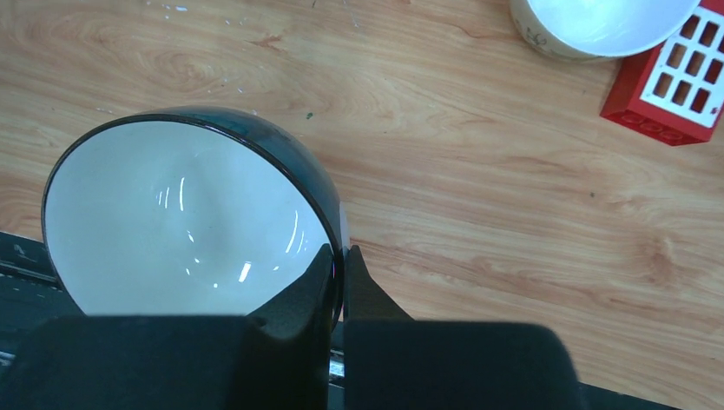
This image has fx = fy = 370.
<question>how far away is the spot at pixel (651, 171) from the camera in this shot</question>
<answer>Close to 29.9 cm.</answer>
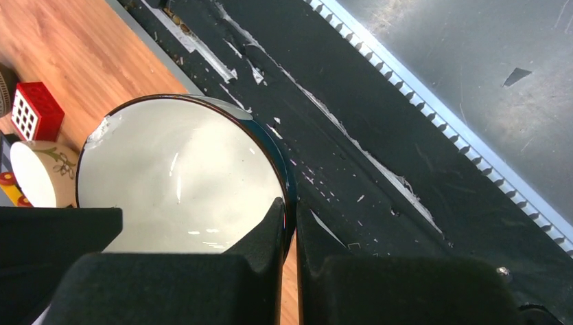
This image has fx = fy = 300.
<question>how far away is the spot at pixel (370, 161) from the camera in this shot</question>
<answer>Close to 24.6 cm.</answer>
